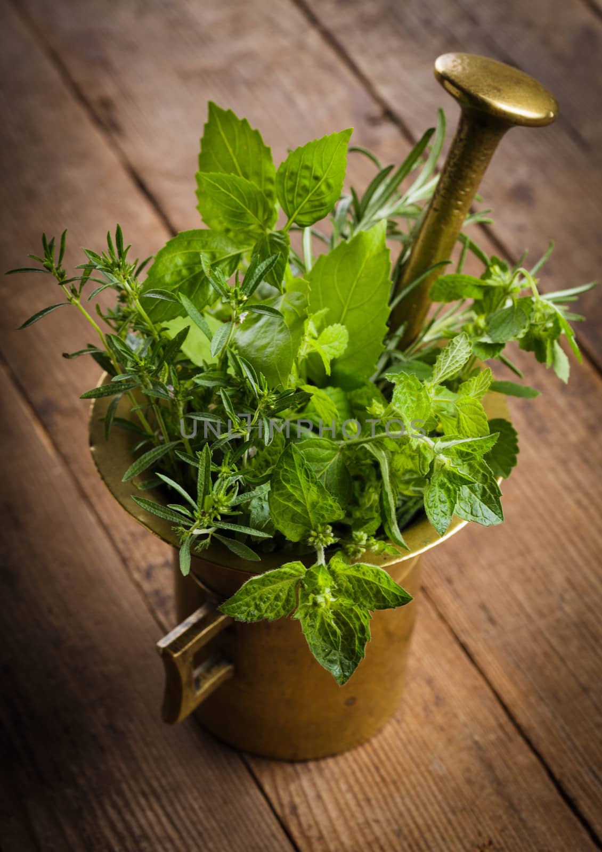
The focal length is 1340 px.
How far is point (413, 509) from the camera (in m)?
0.436
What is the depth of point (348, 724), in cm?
51.3
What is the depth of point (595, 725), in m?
0.538
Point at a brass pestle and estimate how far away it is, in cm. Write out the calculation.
Position in the image: (465, 165)
Opposite edges: (399, 347), (504, 66)
Span in pixels = sqrt((504 - 399)^2 + (347 - 66)^2) = 300 px
True span ≈ 9.5 cm
Depth = focal length * true span / span in pixels = 1340 * 9.5 / 300 = 42.4 cm
